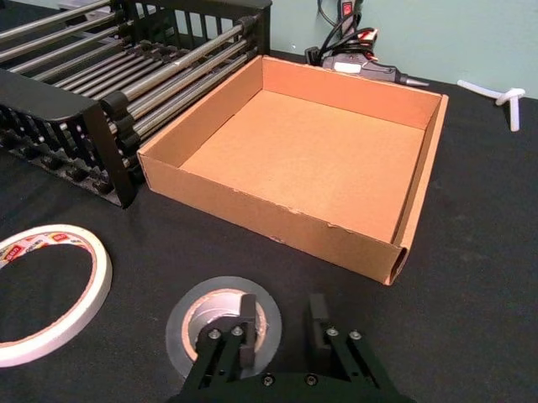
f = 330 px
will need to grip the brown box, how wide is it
Something like 0.202 m.
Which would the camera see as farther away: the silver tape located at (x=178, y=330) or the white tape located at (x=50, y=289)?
I think the white tape.
